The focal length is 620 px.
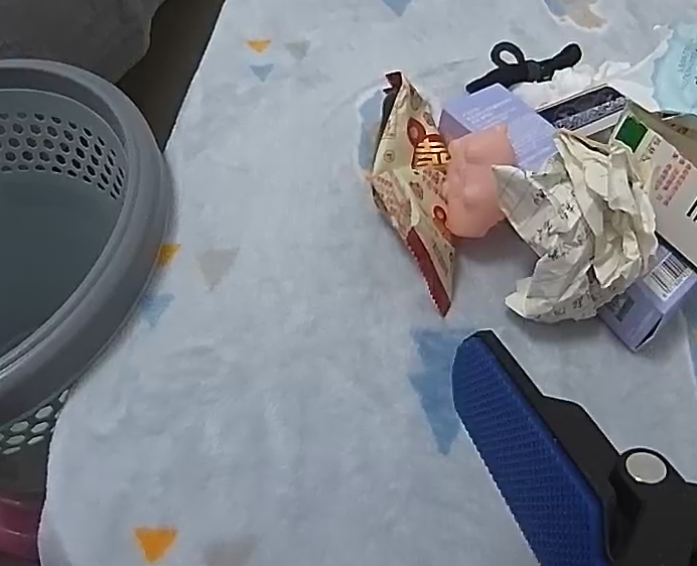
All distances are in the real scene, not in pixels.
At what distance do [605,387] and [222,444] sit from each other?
6.30 inches

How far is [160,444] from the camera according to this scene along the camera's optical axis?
22.5 centimetres

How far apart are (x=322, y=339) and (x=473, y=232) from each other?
8.1 cm

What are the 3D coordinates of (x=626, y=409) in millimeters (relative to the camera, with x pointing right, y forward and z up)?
(121, 244, -58)

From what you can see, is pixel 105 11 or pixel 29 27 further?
pixel 105 11

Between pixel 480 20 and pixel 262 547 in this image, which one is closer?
pixel 262 547

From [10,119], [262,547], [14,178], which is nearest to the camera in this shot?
[262,547]

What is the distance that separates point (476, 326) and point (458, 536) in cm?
9.1

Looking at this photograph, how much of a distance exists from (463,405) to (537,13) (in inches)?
15.22

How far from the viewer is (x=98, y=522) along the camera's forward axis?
0.667 ft

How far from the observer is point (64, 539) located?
0.198 meters

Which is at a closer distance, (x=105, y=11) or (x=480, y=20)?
(x=480, y=20)

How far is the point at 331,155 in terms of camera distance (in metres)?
0.320

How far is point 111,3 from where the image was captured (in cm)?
68.8

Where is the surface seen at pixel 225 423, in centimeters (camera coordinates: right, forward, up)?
(-4.5, 23.3, -5.5)

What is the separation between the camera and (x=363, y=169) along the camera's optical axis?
316 millimetres

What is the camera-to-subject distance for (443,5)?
0.416 m

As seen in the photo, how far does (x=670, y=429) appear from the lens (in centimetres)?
23.9

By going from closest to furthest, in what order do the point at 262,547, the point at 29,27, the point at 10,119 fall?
the point at 262,547
the point at 10,119
the point at 29,27

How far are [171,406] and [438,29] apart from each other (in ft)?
0.999

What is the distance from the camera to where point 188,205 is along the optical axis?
11.57 inches

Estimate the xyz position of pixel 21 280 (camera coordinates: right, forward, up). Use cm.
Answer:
(-26.6, 46.0, -0.5)

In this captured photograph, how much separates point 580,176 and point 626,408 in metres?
0.100
